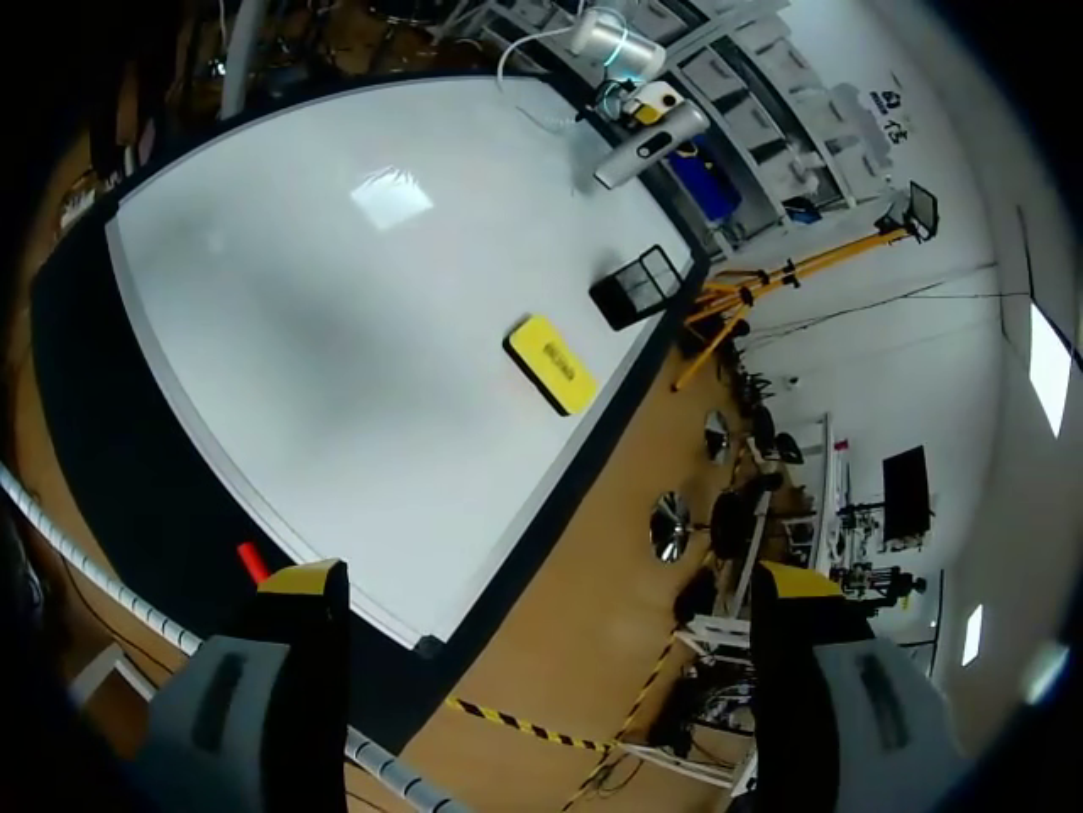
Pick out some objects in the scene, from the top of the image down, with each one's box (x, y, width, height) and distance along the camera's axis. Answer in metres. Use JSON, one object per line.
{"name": "black mesh pen holder", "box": [589, 246, 95, 84], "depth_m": 0.416}
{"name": "yellow whiteboard eraser", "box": [504, 315, 93, 100], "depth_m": 0.362}
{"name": "metal stool", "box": [650, 473, 132, 91], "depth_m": 1.445}

